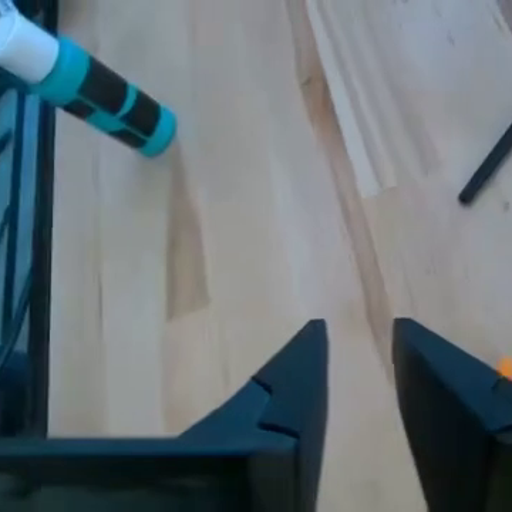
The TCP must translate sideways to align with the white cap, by 157 millimeters left.
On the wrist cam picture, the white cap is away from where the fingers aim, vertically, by 74 millimeters up.
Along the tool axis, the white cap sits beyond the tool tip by 144 millimeters.
